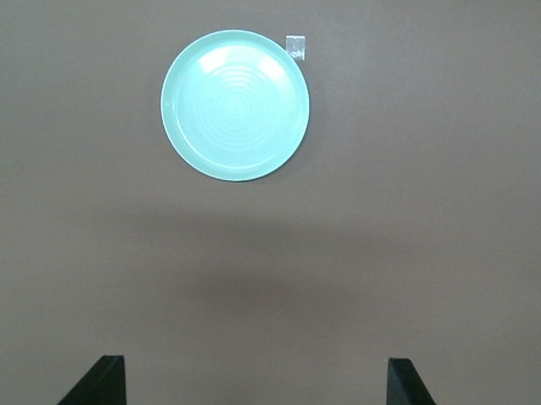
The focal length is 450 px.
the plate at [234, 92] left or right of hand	left
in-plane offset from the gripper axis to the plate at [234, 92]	left: 5.5 cm and up: 16.2 cm
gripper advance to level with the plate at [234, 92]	41.2 cm
